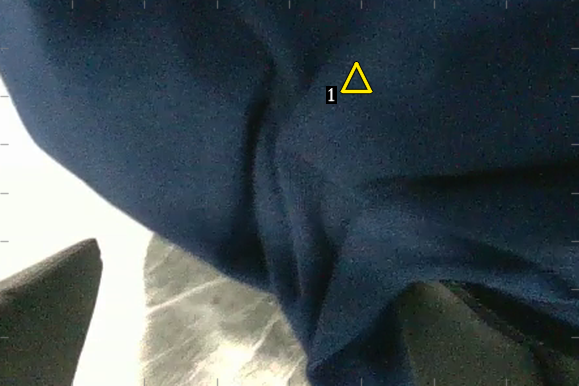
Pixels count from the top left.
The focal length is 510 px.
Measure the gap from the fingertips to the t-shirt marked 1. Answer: 59 mm
